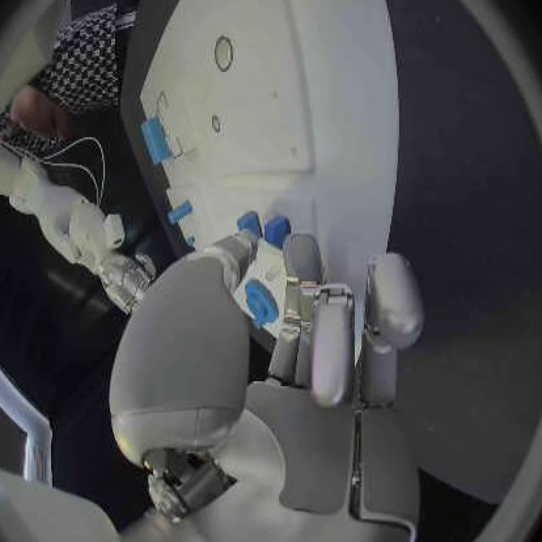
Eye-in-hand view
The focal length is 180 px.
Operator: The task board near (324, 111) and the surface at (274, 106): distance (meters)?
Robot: 0.032 meters.
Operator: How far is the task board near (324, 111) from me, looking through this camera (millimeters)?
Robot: 86 millimeters.
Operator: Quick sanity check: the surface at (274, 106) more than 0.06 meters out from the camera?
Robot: Yes.
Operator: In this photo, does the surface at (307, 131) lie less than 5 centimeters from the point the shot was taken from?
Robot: No.
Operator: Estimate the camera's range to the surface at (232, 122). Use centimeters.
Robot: 12.5 centimeters.
